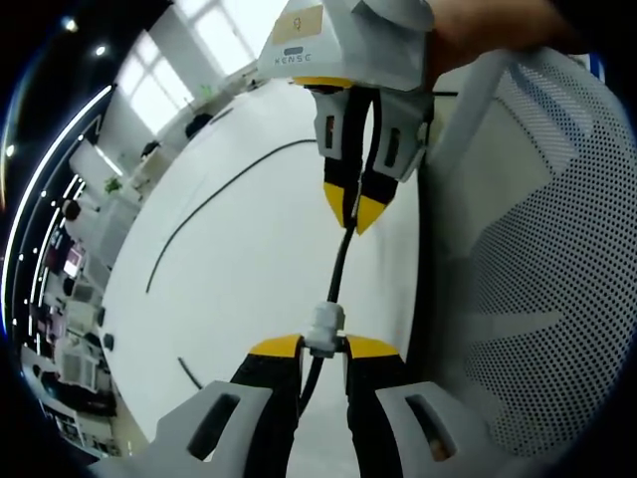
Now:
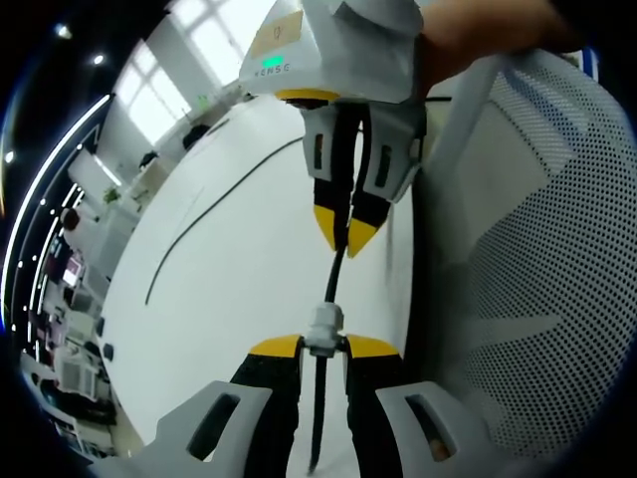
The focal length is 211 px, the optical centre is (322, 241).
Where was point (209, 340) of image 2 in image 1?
[210, 330]
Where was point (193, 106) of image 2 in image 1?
[196, 95]
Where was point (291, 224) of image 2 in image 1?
[295, 214]
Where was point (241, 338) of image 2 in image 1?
[243, 331]
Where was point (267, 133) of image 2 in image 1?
[271, 123]
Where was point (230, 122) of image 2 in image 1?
[234, 111]
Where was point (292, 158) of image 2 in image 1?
[298, 153]
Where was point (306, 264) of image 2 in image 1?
[310, 255]
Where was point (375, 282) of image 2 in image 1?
[379, 274]
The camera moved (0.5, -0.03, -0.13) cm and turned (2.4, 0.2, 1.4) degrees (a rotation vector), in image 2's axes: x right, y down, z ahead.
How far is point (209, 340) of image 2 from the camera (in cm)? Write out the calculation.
In image 1: (210, 330)
Lens distortion: too large to triangulate
Depth ≈ 26.4 cm
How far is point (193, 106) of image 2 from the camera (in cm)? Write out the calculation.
In image 1: (196, 95)
Lens distortion: too large to triangulate
Depth ≈ 207.5 cm
